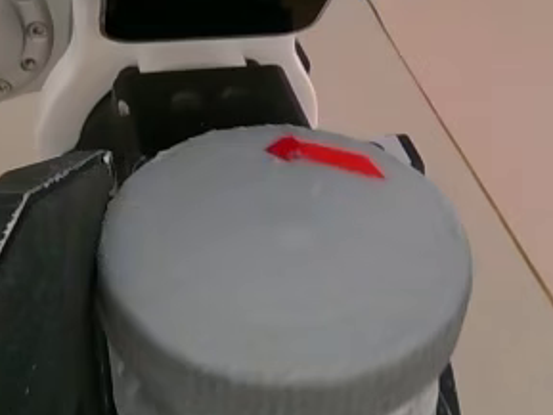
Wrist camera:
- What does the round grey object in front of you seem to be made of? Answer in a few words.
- Grey plastic
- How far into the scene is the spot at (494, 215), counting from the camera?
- Approx. 0.451 metres
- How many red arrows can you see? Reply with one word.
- One
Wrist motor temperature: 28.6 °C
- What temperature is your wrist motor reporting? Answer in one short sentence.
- My wrist motor is reporting 28.6 °C.
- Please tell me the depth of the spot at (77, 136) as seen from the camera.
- Approx. 0.173 metres
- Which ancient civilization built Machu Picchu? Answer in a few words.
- The Inca
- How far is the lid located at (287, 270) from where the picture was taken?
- Approx. 0.089 metres
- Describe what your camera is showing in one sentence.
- A round grey lid with a red arrow on top fills much of the view, with black and white robot parts around it and a pale surface behind.
